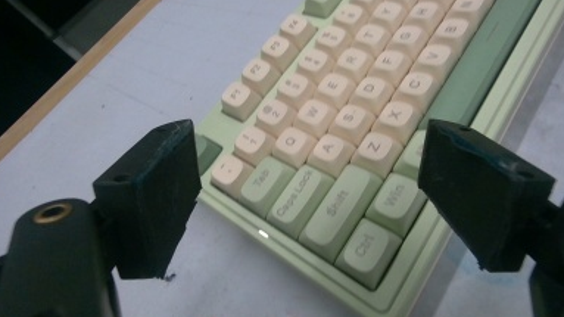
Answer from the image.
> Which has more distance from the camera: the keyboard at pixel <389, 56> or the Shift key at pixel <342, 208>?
The keyboard
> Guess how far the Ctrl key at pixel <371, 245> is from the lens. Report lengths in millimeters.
120 mm
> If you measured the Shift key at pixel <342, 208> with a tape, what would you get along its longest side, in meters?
0.039 m
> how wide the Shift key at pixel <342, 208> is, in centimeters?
1.6 cm
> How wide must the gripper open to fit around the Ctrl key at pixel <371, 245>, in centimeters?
1.7 cm
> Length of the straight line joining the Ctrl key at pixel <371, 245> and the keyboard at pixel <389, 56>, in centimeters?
9.7 cm
